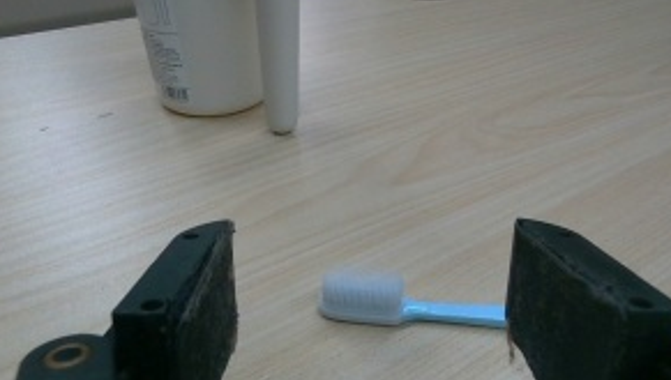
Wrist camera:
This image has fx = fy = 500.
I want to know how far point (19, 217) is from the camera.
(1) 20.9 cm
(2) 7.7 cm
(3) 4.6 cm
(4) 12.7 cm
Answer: (1) 20.9 cm
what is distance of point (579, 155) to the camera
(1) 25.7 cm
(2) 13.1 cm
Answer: (1) 25.7 cm
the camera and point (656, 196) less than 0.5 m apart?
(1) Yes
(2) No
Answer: (1) Yes
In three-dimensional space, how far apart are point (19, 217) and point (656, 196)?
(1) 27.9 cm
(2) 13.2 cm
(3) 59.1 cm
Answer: (1) 27.9 cm
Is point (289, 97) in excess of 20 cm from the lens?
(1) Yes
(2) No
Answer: (1) Yes
